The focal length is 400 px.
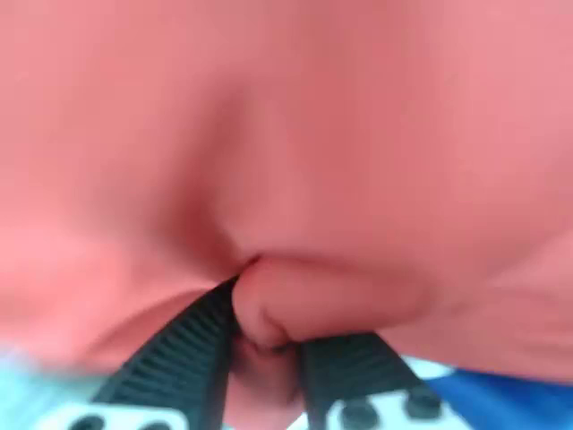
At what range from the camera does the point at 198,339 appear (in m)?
0.101

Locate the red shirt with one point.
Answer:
(296,134)

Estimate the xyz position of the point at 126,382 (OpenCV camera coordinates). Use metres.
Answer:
(-0.034, 0.036, 0.087)

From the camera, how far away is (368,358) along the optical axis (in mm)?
96

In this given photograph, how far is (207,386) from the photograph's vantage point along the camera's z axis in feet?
0.289

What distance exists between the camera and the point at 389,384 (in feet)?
0.285

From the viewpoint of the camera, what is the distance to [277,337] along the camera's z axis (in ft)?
0.358

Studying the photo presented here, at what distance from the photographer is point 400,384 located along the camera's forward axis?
8.7cm

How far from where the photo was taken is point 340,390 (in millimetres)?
87

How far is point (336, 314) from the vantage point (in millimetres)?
107
